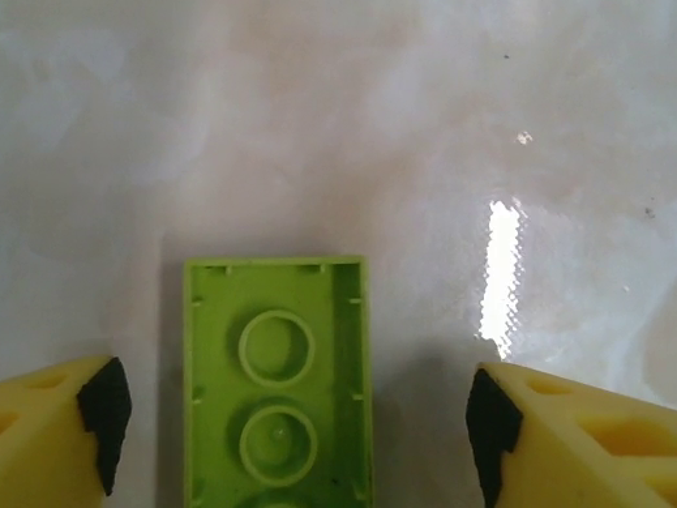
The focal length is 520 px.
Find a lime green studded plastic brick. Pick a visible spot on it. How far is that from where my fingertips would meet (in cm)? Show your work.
Where the fingertips would meet: at (297, 386), depth ~ 9.4 cm
Lime green studded plastic brick: at (277, 328), depth ~ 9.3 cm
Forward = object depth - fingertip depth = 9.3 - 9.4 = -0.1 cm
Right of the fingertips ~ -0.4 cm
Down from the fingertips ~ -1.1 cm
Distance = sqrt(forward**2 + right**2 + down**2) = sqrt((-0.1)**2 + (-0.4)**2 + (-1.1)**2) = 1.2 cm
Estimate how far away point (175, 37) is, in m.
0.11
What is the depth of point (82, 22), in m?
0.11
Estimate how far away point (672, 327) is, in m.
0.10
